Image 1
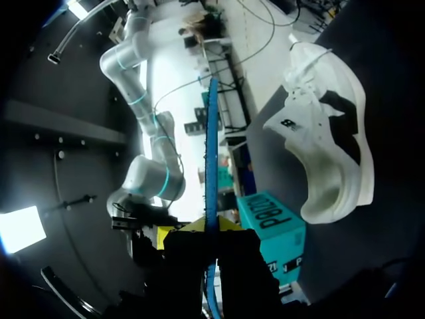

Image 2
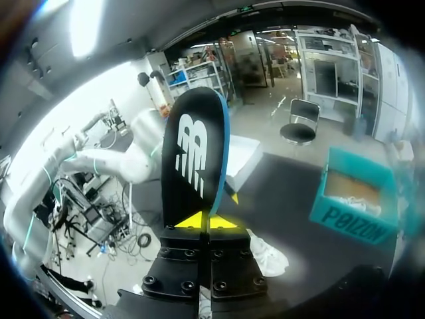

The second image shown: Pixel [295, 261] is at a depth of 0.31m.
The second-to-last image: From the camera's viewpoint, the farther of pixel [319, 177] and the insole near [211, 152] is pixel [319, 177].
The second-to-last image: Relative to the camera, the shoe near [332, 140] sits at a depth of 0.11m.
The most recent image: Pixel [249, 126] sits 2.61m from the camera.
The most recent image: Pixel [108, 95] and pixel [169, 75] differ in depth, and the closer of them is pixel [108, 95].
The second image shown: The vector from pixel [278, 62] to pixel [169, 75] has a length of 4.04m.
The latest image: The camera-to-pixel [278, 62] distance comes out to 3.77m.
